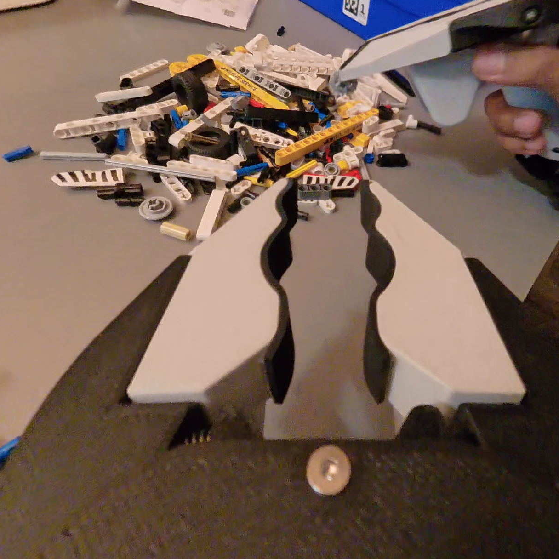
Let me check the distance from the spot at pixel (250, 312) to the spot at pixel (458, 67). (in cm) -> Straight line: 18.8cm.
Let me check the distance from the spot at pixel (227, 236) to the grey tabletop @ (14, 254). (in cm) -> Straight line: 16.9cm.
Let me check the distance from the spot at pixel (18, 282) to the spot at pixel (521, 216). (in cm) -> Straight line: 30.4cm.
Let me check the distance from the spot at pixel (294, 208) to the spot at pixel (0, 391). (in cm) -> Straight line: 15.1cm.
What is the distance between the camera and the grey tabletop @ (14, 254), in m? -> It's 0.219m away.
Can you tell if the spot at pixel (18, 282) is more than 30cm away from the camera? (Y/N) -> N
